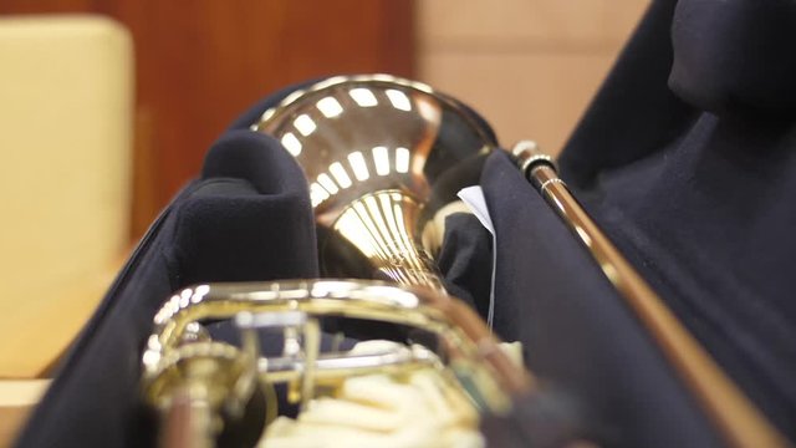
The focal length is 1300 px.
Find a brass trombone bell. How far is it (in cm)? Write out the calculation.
Position in the image: (378, 169)
Opposite edges: (343, 77), (423, 284)
Size in pixels = sqrt((423 - 343)^2 + (284 - 77)^2) = 222 px
Real size ≈ 18.0 cm
Depth = focal length * real size / size in pixels = 1300 * 18.0 / 222 = 105.4 cm
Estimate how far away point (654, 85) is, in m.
1.128
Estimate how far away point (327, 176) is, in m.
1.031
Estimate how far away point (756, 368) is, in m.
0.832
